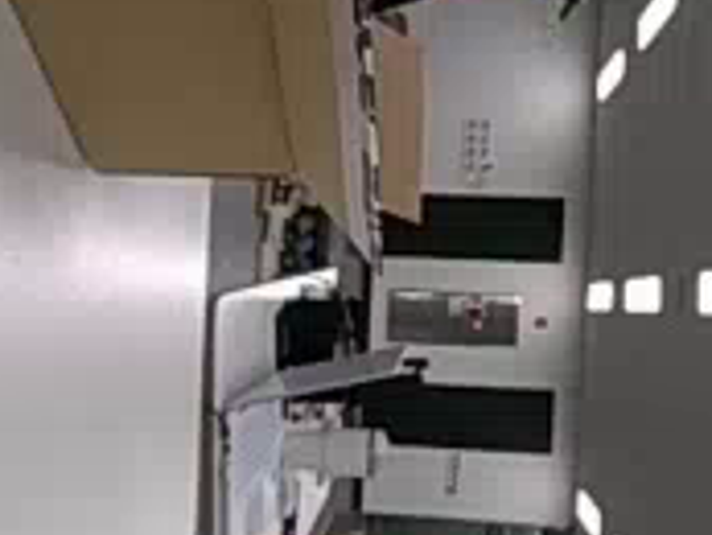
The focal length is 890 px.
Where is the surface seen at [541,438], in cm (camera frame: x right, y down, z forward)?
(226.0, 210.3, 1085.0)

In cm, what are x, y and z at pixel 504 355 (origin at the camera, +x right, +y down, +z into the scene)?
(181.4, 110.2, 1097.9)

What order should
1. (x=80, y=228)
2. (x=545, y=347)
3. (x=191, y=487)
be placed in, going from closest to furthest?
(x=80, y=228), (x=191, y=487), (x=545, y=347)

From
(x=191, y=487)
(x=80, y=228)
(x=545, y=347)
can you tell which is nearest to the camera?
(x=80, y=228)

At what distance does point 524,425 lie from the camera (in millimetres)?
10891

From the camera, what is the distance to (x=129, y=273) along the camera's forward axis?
22.39 inches

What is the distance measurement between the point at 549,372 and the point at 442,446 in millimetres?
1604

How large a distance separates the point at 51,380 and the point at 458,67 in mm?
11037

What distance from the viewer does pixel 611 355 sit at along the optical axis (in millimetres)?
9026

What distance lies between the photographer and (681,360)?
256.94 inches

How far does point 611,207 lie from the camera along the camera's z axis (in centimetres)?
959.8

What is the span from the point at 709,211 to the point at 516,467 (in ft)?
18.273

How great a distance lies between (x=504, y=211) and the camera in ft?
36.183

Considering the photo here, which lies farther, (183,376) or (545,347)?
(545,347)

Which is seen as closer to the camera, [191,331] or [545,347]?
[191,331]

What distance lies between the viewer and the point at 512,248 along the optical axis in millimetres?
10993

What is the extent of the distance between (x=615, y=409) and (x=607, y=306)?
49.00 inches

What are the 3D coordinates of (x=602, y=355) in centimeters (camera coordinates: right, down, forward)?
(262.1, 95.3, 950.5)

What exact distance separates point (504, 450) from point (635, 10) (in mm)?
5247

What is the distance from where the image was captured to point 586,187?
425.30 inches

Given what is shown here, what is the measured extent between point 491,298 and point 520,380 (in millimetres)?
1071

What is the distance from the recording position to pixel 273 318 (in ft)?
4.960

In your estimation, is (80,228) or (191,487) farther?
(191,487)
